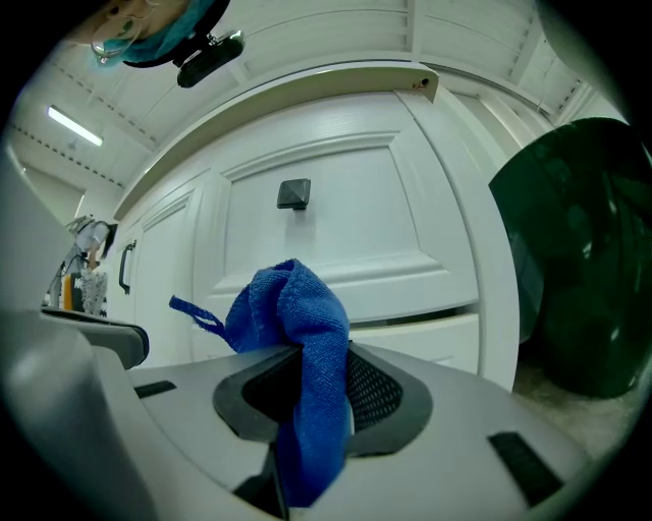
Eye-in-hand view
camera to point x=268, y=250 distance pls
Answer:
14.0 centimeters.
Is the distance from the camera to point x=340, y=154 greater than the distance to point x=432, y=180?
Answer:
Yep.
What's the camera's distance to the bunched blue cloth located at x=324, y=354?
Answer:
8.2 centimeters.
